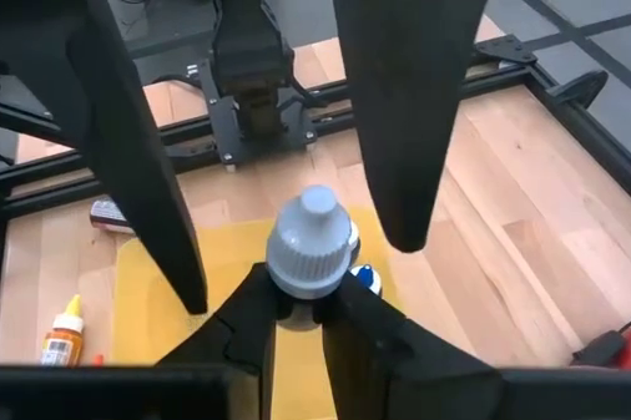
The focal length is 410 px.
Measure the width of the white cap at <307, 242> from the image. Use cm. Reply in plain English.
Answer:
Maybe 1.7 centimetres.
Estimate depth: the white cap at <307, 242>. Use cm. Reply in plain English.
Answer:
Depth: 8.0 centimetres.
